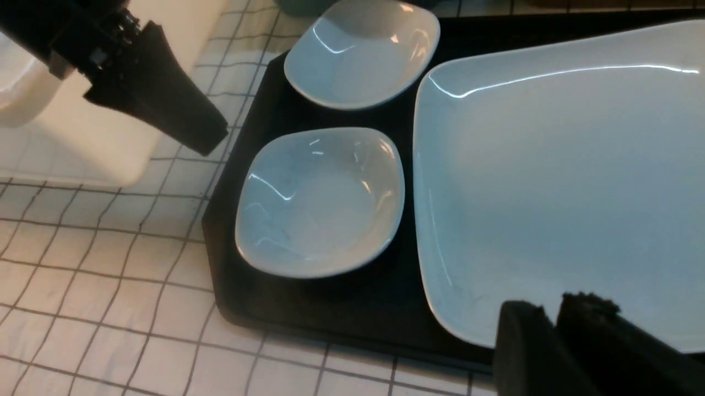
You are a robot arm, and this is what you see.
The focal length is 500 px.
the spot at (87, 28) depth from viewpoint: 10.0 inches
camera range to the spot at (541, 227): 13.9 inches
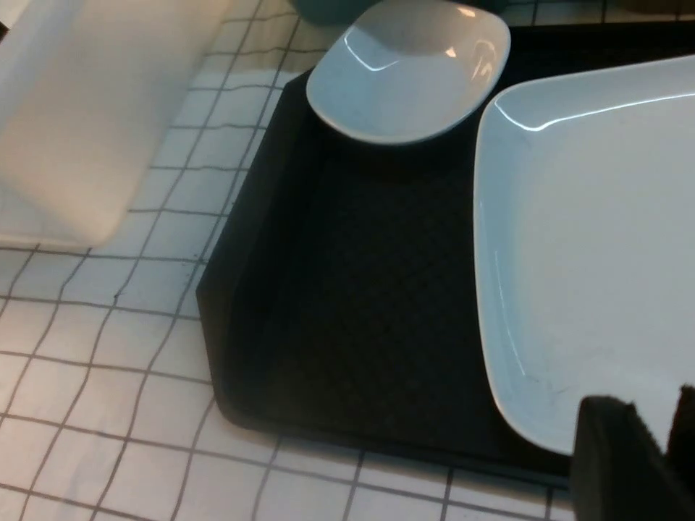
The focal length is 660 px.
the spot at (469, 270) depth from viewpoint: 15.1 inches
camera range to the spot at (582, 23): 18.2 inches
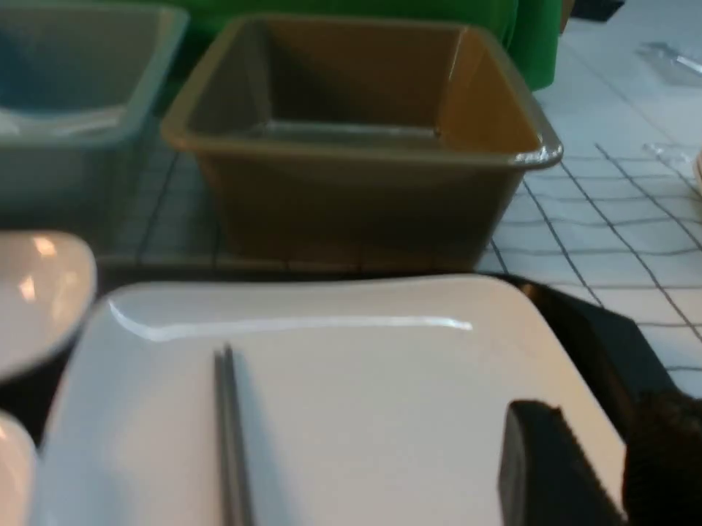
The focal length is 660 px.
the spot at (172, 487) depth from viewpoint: 11.8 inches
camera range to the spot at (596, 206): 21.2 inches
